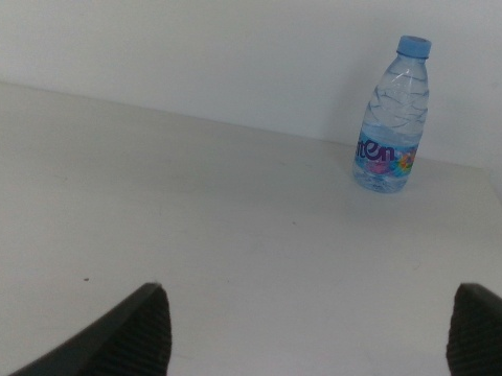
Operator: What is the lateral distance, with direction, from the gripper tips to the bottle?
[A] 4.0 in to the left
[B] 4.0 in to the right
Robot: B
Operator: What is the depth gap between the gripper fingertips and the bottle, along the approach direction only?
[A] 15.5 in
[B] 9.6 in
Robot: A
